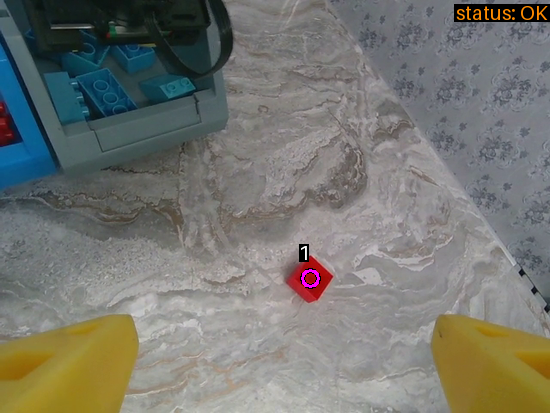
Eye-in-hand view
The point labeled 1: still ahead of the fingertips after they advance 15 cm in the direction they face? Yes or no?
yes
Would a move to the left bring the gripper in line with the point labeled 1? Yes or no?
no
